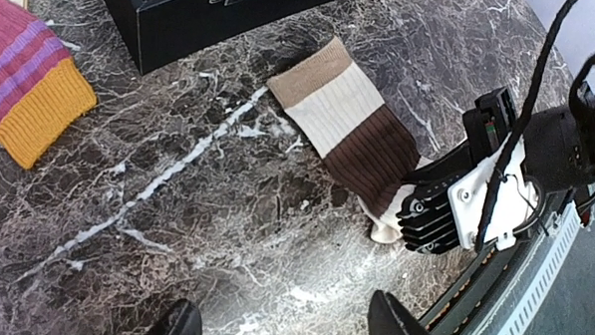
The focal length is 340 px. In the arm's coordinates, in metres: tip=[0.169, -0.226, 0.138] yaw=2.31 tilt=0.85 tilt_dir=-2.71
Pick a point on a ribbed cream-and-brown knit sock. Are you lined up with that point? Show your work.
Ribbed cream-and-brown knit sock: at (367, 150)
Going straight down, the gripper lands at: (218, 283)
Gap right in the image ≈ 0.114 m
Gap up in the image ≈ 0.099 m
Image right, in the arm's axes = (cos(yaw), sin(yaw)) = (cos(2.31), sin(2.31)) = (-0.674, 0.739)
Image up, in the arm's axes = (-sin(yaw), cos(yaw)) = (-0.739, -0.674)
Move = gap right × image right + gap up × image up = 0.114 × (-0.674, 0.739) + 0.099 × (-0.739, -0.674) = (-0.150, 0.018) m
Target = tip + move = (0.169, -0.226) + (-0.150, 0.018) = (0.019, -0.208) m
Distance to move = √((-0.150)² + 0.018²) = 0.151 m
Lined up (within 0.02 m)? 0.151 ≥ 0.02, so no
